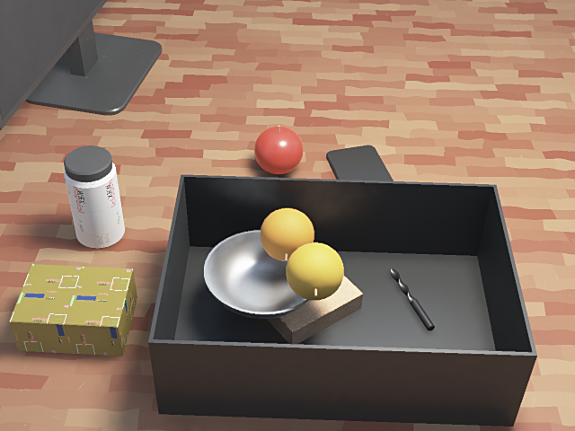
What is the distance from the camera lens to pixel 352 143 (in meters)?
1.271

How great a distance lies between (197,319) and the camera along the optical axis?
100.4 centimetres

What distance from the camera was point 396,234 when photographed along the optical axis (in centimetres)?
107.1

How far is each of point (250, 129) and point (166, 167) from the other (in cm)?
15.1

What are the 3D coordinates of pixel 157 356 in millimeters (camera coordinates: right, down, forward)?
(-129, 140, 841)

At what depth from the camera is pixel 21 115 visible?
4.297ft

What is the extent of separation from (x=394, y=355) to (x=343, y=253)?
278mm

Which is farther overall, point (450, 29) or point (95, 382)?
point (450, 29)

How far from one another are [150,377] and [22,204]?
0.357 metres

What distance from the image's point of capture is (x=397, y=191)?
1023 millimetres

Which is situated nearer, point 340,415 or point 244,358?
point 244,358

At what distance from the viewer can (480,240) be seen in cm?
107.3

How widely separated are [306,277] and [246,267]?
0.450ft

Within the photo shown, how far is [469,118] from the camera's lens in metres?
1.323

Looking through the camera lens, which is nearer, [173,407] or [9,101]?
[173,407]

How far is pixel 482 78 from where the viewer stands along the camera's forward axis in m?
1.410

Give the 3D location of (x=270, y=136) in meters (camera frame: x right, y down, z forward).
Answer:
(-0.023, -0.111, 1.177)
